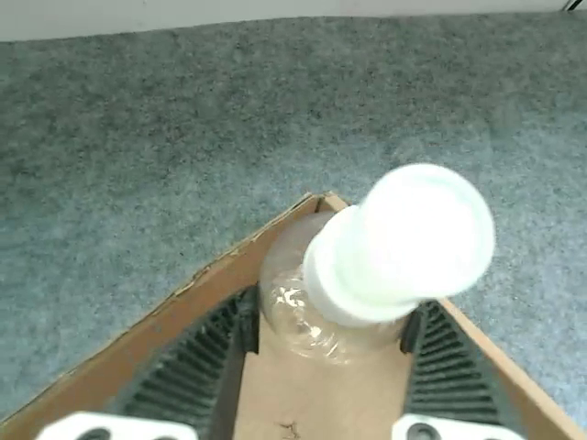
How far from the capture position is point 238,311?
111mm

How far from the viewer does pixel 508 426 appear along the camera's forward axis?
0.074m

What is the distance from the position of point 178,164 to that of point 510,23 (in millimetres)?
257

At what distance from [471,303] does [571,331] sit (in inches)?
2.00

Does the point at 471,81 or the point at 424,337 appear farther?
the point at 471,81

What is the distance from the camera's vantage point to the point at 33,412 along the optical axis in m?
0.131

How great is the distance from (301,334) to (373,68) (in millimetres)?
208

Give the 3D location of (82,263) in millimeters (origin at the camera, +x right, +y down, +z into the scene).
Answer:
(-103, 20, 193)

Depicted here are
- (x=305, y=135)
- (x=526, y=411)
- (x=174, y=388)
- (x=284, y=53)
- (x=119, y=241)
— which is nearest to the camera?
(x=174, y=388)

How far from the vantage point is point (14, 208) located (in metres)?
0.201

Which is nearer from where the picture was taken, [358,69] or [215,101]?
[215,101]

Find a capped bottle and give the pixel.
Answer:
(367,275)

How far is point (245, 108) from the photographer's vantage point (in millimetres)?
242

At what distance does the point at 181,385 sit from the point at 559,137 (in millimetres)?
268

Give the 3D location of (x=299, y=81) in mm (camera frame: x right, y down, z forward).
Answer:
(-3, -86, 255)

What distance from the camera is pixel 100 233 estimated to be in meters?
0.200

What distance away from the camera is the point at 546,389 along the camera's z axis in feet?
0.622

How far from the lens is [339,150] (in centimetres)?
23.6
